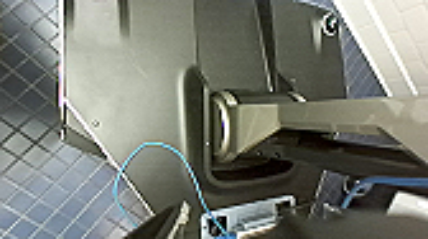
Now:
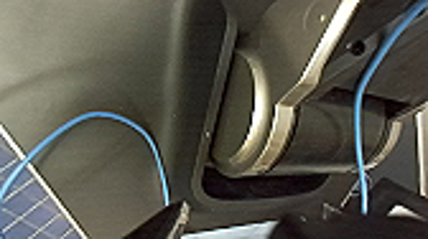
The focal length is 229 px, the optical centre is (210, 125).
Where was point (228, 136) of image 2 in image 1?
[217, 139]
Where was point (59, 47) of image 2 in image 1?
[130, 115]
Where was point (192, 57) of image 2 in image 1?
[191, 106]
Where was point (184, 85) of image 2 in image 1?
[190, 121]
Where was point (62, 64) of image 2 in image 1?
[132, 123]
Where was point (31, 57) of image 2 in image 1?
[120, 122]
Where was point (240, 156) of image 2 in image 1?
[224, 146]
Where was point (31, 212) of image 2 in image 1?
out of view
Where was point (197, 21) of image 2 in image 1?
[190, 88]
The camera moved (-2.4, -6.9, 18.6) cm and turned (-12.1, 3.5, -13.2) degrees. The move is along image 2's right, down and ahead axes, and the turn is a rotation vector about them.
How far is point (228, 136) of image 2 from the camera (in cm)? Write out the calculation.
Match in image 1: (217, 139)
Lens distortion: small
With the camera's turn undone = (217, 139) rotated by (12.1, -3.5, 13.2) degrees = (205, 90)
Parallax in y = 90 - 136 = -46 px
Pixels from centre = 90 - 125 = -35 px
Depth = (focal length × move down - pixels from centre × move ahead) / parallax = (229 × (-6.9) - (-35) × 18.6) / (-46) = (-1580.1 - (-651)) / (-46) = -929.1 / (-46) = 20.2 cm
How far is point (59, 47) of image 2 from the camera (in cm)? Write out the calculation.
Match in image 1: (130, 115)
Lens distortion: small
With the camera's turn undone = (130, 115) rotated by (12.1, -3.5, 13.2) degrees = (121, 44)
Parallax in x = 121 - 59 = 62 px
Pixels from centre = 121 - 210 = -89 px
Depth = (focal length × move right - pixels from centre × move ahead) / parallax = (229 × (-2.4) - (-89) × 18.6) / 62 = (-549.6 - (-1655.4)) / 62 = 1105.8 / 62 = 17.8 cm
